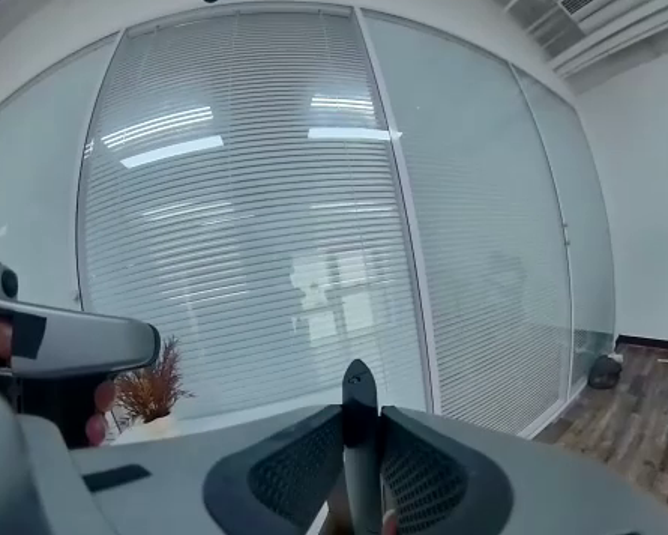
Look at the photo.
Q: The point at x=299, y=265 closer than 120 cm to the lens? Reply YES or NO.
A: YES
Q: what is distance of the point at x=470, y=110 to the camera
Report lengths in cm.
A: 85.6 cm
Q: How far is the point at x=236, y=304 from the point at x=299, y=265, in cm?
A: 20.8 cm
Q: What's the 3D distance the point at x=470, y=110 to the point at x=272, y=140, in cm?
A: 90.5 cm
